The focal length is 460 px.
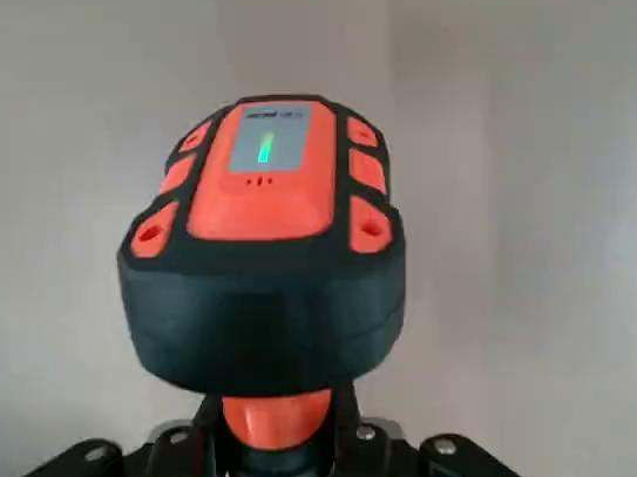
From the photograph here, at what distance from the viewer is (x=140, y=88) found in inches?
10.17

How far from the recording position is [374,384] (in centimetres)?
29.8

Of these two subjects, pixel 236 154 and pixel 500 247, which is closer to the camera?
pixel 236 154

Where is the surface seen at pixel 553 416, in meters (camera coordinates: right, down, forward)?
(0.142, 0.108, 0.278)

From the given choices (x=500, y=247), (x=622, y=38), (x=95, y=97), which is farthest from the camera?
(x=95, y=97)

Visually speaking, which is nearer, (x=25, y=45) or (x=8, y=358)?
(x=25, y=45)

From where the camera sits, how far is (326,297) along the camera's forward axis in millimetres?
93

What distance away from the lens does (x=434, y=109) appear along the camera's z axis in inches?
8.91

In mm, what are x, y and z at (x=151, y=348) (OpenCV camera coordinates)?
(-36, 24, 99)

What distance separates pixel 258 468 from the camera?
0.400ft

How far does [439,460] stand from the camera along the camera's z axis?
0.098m

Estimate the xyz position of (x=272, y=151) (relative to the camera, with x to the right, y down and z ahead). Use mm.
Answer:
(-12, -24, 123)

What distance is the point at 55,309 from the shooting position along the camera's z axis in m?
0.340

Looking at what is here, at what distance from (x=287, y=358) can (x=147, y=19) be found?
0.733ft

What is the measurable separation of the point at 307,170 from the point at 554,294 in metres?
0.192

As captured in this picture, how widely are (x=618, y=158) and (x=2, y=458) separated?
0.552 meters

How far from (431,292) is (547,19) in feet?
0.487

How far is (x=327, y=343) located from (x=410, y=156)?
0.162 metres

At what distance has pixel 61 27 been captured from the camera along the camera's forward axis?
255 mm

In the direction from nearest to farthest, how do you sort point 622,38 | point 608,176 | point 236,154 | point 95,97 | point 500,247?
point 236,154
point 622,38
point 608,176
point 500,247
point 95,97

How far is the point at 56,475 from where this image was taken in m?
0.095

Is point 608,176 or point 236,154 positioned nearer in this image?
point 236,154

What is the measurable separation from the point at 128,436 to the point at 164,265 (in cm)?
34.5
